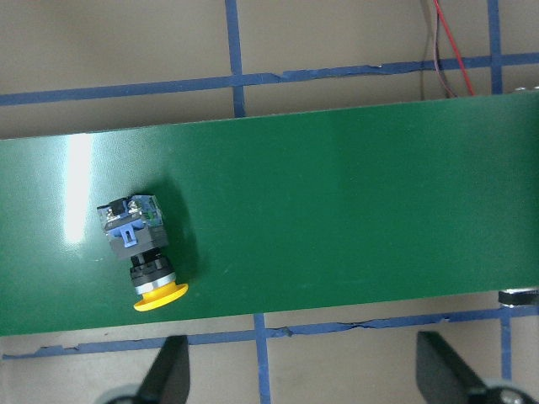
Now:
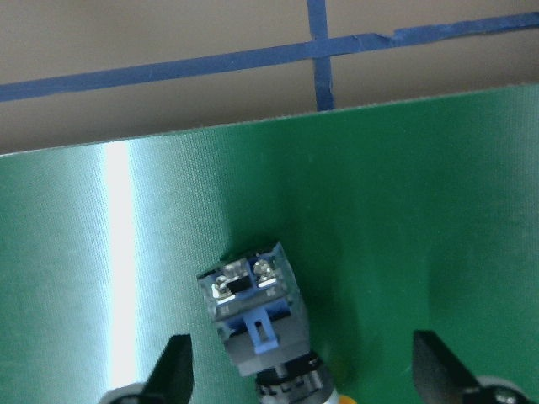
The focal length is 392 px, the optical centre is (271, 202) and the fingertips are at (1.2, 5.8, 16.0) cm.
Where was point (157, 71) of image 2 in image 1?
[131, 89]
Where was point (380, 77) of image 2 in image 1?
[274, 100]
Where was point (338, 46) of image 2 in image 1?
[248, 80]
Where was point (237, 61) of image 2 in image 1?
[183, 85]
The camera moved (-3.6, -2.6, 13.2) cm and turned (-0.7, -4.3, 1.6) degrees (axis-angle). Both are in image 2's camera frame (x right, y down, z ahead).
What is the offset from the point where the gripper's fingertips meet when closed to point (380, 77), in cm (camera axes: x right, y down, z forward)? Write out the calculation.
In image 1: (274, 100)
Lens distortion: small
Corrected for the turn = (274, 100) rotated by (0.7, 4.3, -1.6) degrees = (301, 94)
Parallax in x = 301 - 380 = -79 px
Pixels from centre = 301 - 271 = 30 px
Depth = (focal length * move right - pixels from centre * move ahead) / parallax = (392 * (-3.6) - 30 * 13.2) / (-79) = (-1411.2 - 396) / (-79) = -1807.2 / (-79) = 22.9 cm
Right of the camera = (x - centre x) * depth / focal length = (380 - 271) * 22.9 / 392 = 6.4 cm
Down from the camera = (y - centre y) * depth / focal length = (77 - 202) * 22.9 / 392 = -7.3 cm
From the fingertips = (right, down, depth) - fingertips = (6.4, -7.3, 22.9) - (1.2, 5.8, 16.0) = (5.2, -13.1, 6.9) cm
Would the fingertips close on that exact spot? no
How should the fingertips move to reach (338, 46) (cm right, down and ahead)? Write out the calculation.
In image 1: (248, 80)
Lens distortion: small
Corrected for the turn = (248, 80) rotated by (0.7, 4.3, -1.6) degrees = (274, 75)
Parallax in x = 274 - 338 = -64 px
Pixels from centre = 274 - 271 = 3 px
Depth = (focal length * move right - pixels from centre * move ahead) / parallax = (392 * (-3.6) - 3 * 13.2) / (-64) = (-1411.2 - 39.6) / (-64) = -1450.8 / (-64) = 22.7 cm
Right of the camera = (x - centre x) * depth / focal length = (338 - 271) * 22.7 / 392 = 3.9 cm
Down from the camera = (y - centre y) * depth / focal length = (46 - 202) * 22.7 / 392 = -9.0 cm
From the fingertips = (right, down, depth) - fingertips = (3.9, -9.0, 22.7) - (1.2, 5.8, 16.0) = (2.7, -14.8, 6.7) cm
Would the fingertips close on that exact spot? no
